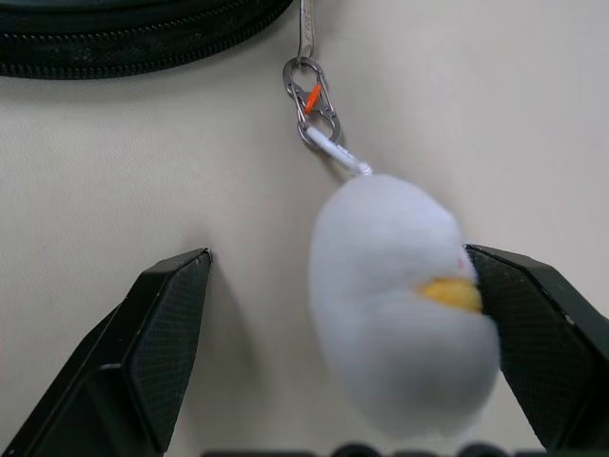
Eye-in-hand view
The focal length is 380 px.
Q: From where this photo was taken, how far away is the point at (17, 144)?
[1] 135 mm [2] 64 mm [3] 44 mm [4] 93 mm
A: [4]
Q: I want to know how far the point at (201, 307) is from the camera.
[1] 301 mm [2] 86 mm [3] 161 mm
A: [2]
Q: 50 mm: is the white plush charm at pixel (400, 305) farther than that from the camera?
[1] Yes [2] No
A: [1]
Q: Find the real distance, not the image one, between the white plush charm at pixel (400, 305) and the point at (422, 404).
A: 19 mm.
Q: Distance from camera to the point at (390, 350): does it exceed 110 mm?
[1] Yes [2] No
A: [2]
